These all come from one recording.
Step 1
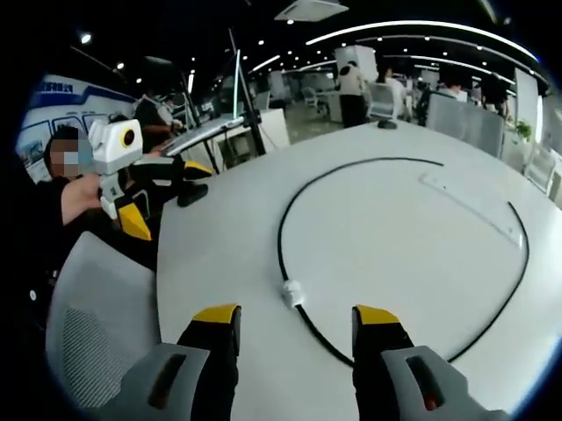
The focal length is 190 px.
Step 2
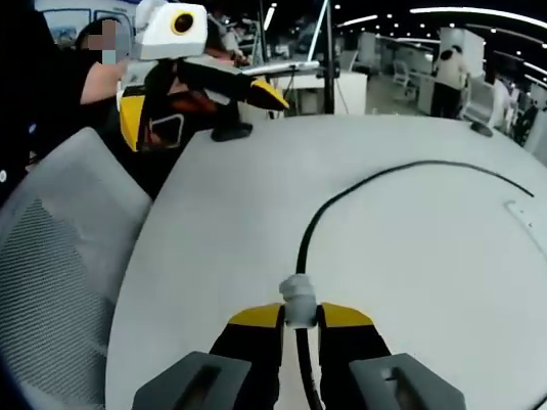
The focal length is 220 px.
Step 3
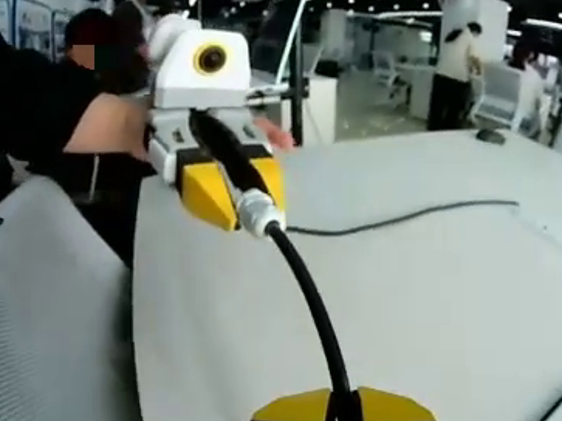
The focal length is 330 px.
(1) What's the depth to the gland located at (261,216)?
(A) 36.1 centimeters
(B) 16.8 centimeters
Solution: (B)
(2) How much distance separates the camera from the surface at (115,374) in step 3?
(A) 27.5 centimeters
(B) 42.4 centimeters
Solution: (A)
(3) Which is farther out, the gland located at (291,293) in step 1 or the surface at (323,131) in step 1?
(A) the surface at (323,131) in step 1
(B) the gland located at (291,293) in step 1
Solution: (A)
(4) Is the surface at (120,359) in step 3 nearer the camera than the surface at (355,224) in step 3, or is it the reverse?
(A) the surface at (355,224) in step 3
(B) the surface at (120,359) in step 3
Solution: (B)
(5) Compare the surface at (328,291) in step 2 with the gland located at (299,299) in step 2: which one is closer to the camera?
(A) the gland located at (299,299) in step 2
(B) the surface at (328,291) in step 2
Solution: (A)
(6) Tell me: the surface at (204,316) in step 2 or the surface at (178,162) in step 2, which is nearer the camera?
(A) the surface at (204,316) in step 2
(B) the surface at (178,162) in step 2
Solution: (A)
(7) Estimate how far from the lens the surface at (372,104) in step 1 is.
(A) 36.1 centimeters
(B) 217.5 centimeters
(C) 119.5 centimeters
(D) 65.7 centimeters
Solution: (B)
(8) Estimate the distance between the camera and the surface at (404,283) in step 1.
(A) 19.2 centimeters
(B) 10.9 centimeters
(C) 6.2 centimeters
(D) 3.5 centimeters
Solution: (A)
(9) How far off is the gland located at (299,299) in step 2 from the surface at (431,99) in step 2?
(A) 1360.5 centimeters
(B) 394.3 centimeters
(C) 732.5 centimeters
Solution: (B)
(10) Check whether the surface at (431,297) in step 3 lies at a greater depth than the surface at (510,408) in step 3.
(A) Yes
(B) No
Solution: (A)
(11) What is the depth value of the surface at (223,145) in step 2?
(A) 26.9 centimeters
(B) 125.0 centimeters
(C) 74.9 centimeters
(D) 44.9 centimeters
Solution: (D)
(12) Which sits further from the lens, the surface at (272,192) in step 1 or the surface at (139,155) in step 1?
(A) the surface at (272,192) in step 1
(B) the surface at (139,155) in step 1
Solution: (A)
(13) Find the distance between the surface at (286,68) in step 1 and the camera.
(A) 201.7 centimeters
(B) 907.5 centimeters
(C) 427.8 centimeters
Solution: (C)
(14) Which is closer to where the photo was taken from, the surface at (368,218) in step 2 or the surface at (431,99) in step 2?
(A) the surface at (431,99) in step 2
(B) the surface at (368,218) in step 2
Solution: (B)
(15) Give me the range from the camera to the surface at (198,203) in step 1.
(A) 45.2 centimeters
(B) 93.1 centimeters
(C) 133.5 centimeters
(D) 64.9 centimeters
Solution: (A)
